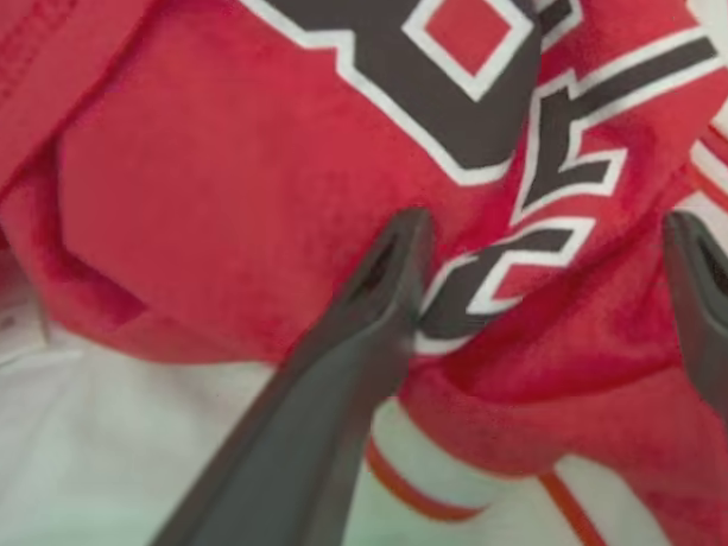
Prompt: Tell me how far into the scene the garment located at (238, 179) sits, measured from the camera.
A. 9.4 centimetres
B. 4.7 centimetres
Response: A.

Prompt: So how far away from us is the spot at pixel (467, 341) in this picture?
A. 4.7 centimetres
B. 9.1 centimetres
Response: B.

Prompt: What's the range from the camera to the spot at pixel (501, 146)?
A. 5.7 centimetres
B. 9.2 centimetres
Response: B.

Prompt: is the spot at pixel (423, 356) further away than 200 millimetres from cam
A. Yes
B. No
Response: B.

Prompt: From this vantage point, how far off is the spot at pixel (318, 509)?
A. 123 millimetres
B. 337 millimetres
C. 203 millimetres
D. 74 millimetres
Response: D.

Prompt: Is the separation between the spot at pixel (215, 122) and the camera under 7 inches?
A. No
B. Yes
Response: B.

